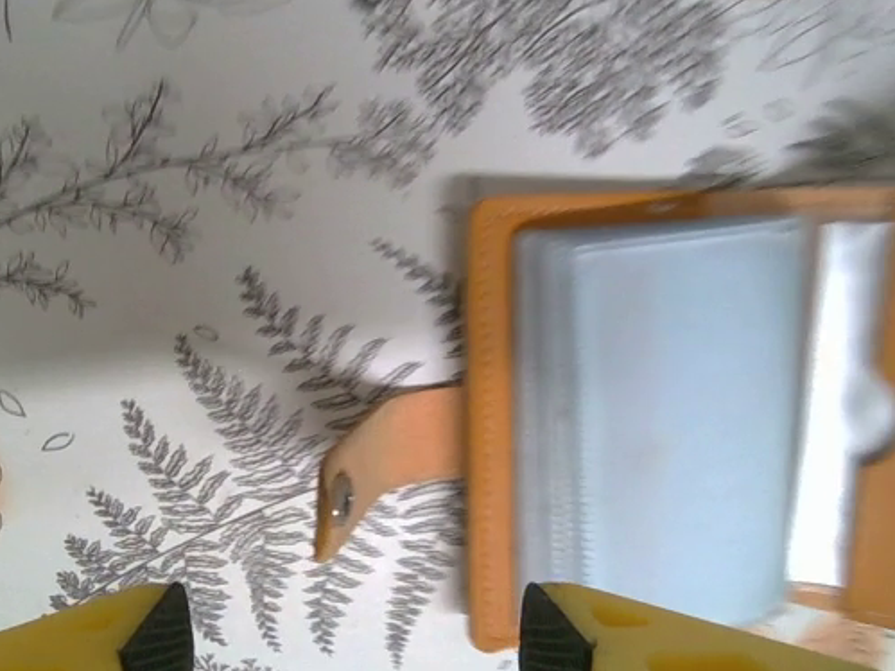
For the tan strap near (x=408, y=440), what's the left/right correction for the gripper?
1.2 cm right
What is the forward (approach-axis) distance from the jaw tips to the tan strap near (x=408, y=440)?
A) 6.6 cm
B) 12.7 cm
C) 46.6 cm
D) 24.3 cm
A
